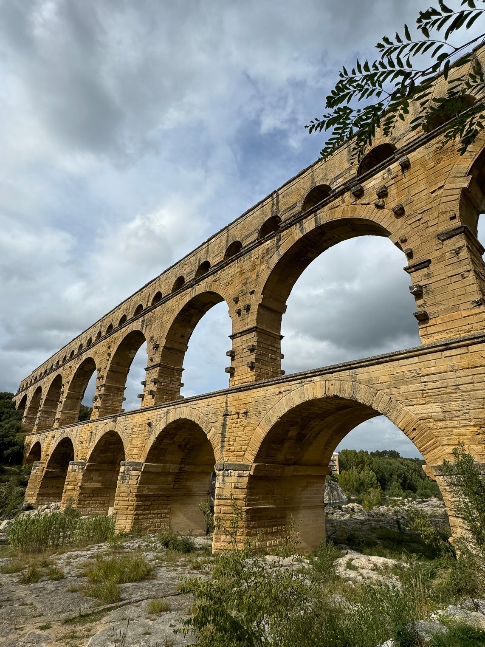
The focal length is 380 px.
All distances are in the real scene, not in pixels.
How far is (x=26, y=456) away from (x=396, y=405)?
85.8ft

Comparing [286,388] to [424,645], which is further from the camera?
[286,388]

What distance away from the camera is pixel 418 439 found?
5967 millimetres

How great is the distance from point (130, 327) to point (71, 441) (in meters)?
6.14

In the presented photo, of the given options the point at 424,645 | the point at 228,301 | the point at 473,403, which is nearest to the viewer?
the point at 424,645

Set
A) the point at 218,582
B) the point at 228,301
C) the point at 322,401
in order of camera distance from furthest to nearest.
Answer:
1. the point at 228,301
2. the point at 322,401
3. the point at 218,582

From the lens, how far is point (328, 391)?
7.40 m

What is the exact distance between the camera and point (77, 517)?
1481 centimetres

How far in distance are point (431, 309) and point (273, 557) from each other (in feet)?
20.6

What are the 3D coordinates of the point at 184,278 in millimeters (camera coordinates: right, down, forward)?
(-2328, -1853, 15554)

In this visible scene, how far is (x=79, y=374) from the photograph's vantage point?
22541mm

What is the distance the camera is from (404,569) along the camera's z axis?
704 centimetres

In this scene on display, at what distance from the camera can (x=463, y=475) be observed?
4.84 m

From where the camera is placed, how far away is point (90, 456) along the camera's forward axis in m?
15.8

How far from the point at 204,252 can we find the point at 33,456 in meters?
19.5

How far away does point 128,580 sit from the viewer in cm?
727

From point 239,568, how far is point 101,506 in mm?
14697

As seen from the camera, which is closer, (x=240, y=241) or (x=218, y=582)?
(x=218, y=582)

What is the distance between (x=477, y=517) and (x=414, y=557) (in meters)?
3.74

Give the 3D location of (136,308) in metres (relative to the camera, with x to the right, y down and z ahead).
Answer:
(-5.03, -0.75, 18.53)

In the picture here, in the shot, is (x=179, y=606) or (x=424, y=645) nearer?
(x=424, y=645)

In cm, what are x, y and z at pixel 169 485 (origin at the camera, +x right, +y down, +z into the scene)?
(-236, 523, 1263)

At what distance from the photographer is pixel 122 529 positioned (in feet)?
38.6
